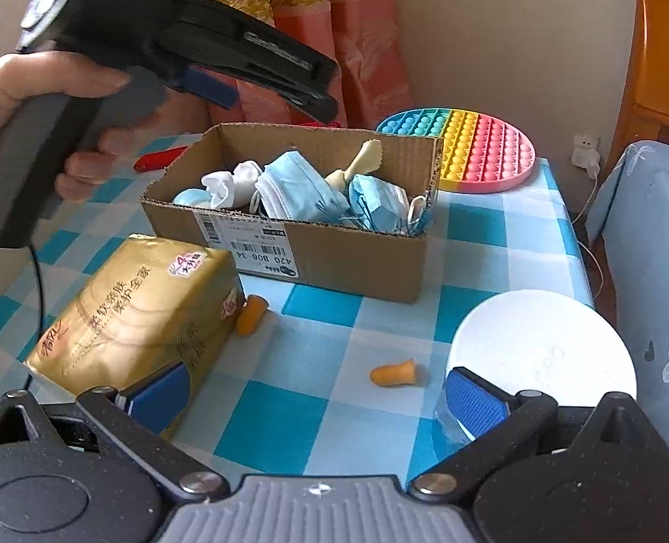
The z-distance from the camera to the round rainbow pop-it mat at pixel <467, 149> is 43.4 centimetres.
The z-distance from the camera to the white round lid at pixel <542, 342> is 17.2 centimetres.
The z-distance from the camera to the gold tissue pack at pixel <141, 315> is 21.7 centimetres.
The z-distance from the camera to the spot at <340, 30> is 66.7 centimetres.
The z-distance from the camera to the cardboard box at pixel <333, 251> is 27.1 centimetres.
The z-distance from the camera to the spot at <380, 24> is 83.5 centimetres.
